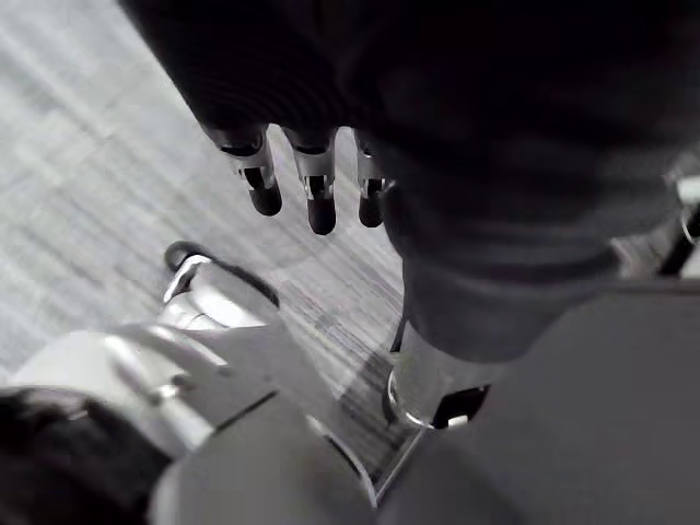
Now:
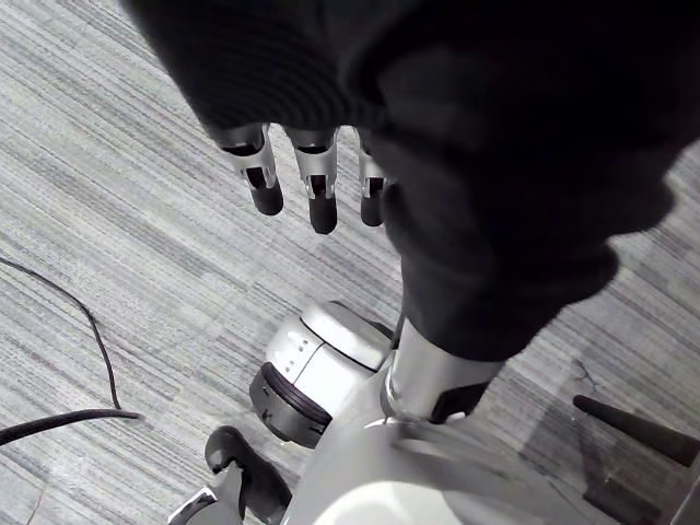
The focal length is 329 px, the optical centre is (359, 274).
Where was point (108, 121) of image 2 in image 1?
out of view
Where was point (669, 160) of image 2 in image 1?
on the gripper
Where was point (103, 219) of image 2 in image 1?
out of view
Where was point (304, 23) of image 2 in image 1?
on the gripper
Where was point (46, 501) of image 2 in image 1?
out of view
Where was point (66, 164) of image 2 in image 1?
out of view
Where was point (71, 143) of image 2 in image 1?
out of view
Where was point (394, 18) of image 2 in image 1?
on the gripper
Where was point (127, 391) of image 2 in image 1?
out of view
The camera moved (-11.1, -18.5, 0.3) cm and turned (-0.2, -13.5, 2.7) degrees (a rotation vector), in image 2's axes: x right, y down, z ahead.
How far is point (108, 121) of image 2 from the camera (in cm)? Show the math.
Match in image 1: out of view, so can't triangulate
Depth ≈ 54.3 cm
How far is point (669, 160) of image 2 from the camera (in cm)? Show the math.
Match in image 1: it moves with the camera, so can't triangulate
Depth ≈ 4.6 cm
